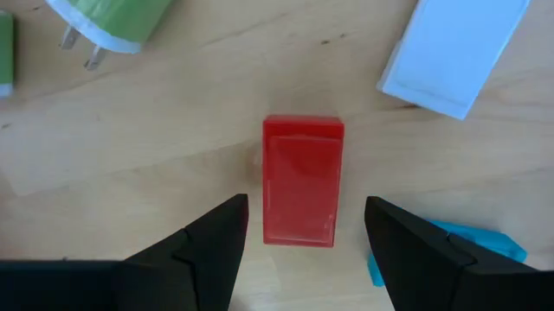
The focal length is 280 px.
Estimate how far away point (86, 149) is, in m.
0.148
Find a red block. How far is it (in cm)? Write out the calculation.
Position in the image: (300, 180)
Edges: (262, 180), (339, 182)
Size in the image = √((339 - 262)² + (182 - 180)²) = 77 px
Real size ≈ 3.1 cm
Distance = focal length · real size / size in the image = 280 · 3.1 / 77 = 11.3 cm
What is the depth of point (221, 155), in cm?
14.2
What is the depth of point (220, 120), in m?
0.136
